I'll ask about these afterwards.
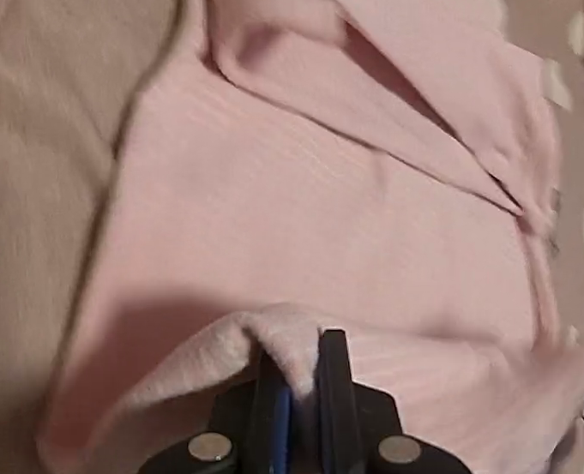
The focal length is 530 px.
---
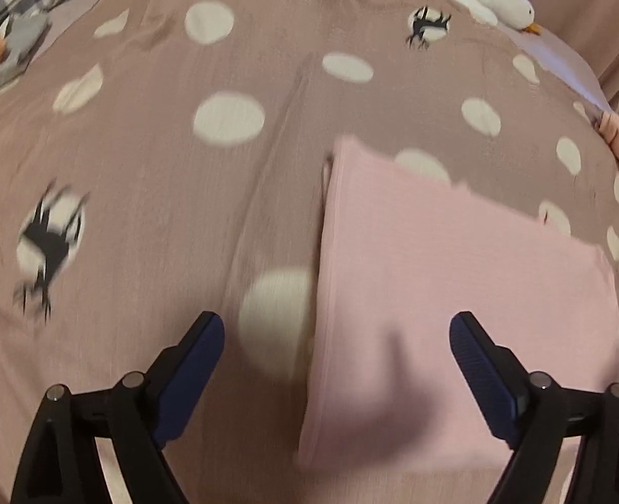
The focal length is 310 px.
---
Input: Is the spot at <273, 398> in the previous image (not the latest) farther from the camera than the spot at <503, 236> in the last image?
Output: no
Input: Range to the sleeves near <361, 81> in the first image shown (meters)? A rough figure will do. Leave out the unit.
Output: 0.26
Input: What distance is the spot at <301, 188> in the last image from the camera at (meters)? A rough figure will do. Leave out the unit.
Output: 0.25
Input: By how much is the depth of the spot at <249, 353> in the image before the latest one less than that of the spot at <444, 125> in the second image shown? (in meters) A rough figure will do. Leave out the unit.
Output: 0.23
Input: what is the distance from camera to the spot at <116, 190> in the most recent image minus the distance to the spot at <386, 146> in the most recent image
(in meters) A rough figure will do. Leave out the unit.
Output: -0.09
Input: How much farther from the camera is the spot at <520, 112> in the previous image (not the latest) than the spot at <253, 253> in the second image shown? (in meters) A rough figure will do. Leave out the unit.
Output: 0.17
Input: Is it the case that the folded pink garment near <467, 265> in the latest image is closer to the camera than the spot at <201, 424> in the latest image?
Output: no
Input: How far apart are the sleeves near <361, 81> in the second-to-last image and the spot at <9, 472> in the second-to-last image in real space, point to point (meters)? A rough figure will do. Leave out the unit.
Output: 0.23
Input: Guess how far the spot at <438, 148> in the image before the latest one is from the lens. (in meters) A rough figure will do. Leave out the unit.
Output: 0.30
